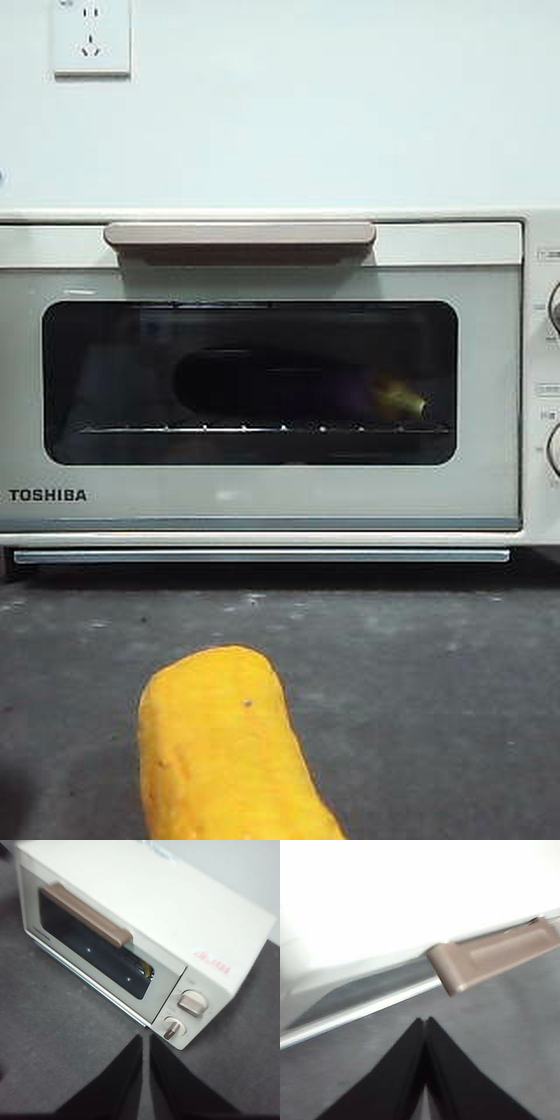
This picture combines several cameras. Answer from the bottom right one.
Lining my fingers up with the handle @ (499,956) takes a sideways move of 4.3 centimeters to the right.
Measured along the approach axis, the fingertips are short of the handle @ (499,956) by 9.1 centimeters.
